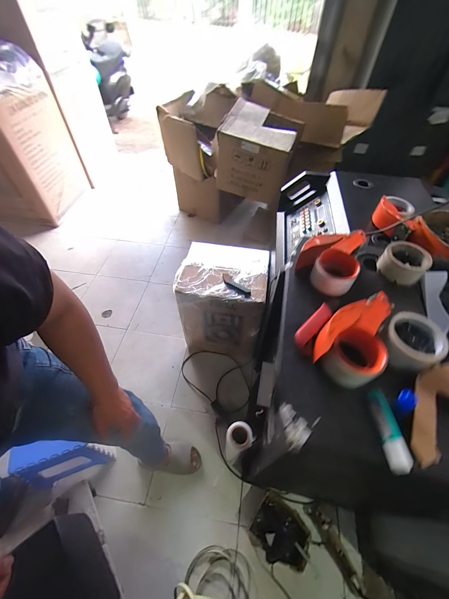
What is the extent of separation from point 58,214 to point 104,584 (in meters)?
2.177

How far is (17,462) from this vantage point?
933 mm

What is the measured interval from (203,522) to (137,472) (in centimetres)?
35.5

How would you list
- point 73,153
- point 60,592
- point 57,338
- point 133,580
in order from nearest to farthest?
point 57,338, point 60,592, point 133,580, point 73,153

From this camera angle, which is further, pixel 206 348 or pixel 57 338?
pixel 206 348

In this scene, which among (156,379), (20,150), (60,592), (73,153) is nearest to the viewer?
(60,592)

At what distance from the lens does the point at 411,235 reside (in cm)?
70.8

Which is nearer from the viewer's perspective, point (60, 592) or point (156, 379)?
point (60, 592)

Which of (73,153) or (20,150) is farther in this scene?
(73,153)

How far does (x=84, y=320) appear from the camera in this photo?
0.433 metres

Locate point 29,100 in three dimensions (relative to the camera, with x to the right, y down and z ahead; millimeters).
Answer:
(-1274, -1299, 1656)

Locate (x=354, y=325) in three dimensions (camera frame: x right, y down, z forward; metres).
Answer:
(0.218, 0.043, 0.424)

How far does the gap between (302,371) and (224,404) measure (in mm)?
982

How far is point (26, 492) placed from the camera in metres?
1.042

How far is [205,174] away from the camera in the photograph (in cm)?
197.5

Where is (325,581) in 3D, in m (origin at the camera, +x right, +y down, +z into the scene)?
(0.377, 1.053, 0.946)

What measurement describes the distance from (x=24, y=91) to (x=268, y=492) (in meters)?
2.654

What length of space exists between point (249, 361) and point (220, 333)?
0.983ft

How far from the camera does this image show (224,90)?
2025mm

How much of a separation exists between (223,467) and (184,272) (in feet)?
2.998

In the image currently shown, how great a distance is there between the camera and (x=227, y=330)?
1.253 m

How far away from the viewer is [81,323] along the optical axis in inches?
17.07

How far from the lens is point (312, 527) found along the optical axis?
1036 mm
